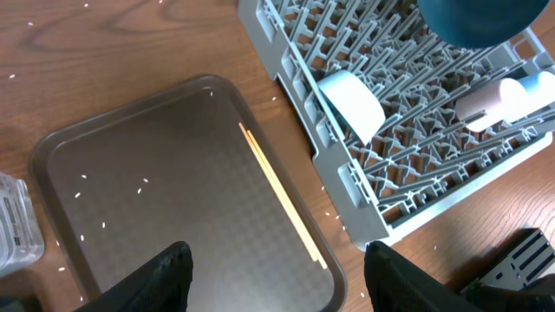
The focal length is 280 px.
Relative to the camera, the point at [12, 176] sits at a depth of 35.5cm.
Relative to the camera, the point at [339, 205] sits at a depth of 43.4cm.
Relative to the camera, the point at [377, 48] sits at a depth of 54.5cm.
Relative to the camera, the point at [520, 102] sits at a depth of 45.9cm.
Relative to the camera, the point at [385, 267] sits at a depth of 7.9cm.
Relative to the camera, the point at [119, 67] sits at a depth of 43.4cm.
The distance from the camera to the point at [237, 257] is 39.2cm.
